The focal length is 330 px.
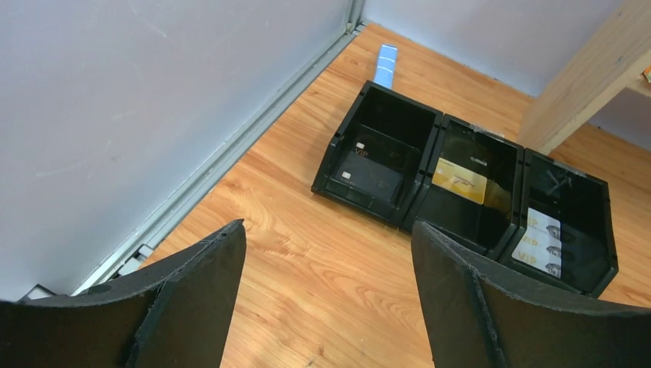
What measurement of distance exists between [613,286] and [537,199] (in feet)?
0.487

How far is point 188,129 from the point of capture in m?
0.422

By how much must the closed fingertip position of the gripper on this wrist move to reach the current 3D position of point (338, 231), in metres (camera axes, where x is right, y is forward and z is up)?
(0.011, 0.276, -0.040)

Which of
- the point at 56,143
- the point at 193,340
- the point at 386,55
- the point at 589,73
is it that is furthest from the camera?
the point at 386,55

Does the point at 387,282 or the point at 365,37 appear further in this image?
the point at 365,37

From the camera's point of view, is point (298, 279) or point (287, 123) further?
point (287, 123)

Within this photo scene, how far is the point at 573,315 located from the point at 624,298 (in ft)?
1.805

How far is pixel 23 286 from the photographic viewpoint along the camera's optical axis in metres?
0.316

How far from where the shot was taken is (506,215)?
40.3 cm

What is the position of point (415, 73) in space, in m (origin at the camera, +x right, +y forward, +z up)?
(0.163, 0.639, 0.221)

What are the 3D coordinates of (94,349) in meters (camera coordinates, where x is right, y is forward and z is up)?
(-0.039, 0.054, -0.027)

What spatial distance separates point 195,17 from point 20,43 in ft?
0.527

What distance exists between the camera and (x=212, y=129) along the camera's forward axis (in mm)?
473

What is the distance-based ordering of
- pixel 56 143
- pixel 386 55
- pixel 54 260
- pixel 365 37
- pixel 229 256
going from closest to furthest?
pixel 229 256 < pixel 56 143 < pixel 54 260 < pixel 386 55 < pixel 365 37

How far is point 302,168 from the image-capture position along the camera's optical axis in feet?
1.543

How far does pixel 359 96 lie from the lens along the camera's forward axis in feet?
1.488

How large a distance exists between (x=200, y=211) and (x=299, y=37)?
1.129 feet

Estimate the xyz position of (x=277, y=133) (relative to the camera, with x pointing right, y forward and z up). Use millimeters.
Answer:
(-81, 497, 80)

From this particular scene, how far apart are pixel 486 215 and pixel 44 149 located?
49.3 centimetres

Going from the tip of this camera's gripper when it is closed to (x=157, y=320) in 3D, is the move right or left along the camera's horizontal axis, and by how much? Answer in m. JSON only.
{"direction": "left", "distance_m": 0.037}

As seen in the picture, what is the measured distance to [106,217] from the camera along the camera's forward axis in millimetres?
366

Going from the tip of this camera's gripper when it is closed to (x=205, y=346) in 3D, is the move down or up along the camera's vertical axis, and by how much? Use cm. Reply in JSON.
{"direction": "down", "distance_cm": 3.1}

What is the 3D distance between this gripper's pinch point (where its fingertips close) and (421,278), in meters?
0.045

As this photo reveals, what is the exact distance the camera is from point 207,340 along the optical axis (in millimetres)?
101

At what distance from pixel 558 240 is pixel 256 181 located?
436 mm

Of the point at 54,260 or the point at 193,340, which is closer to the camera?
the point at 193,340

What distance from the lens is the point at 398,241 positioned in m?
0.433
